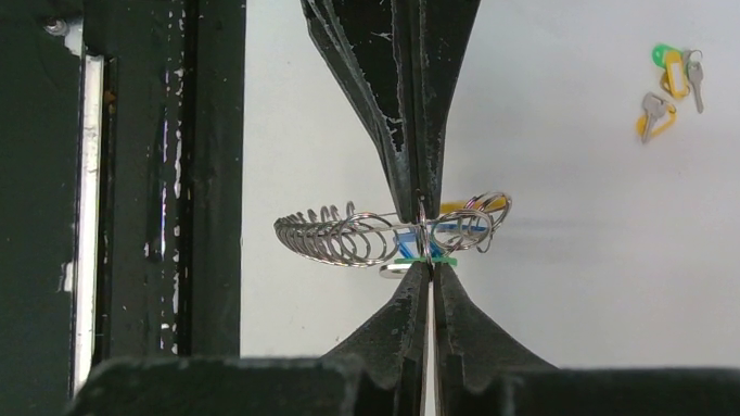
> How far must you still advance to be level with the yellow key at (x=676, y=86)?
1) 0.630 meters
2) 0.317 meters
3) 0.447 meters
2
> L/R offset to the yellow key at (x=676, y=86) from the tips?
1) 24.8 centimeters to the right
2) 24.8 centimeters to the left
1
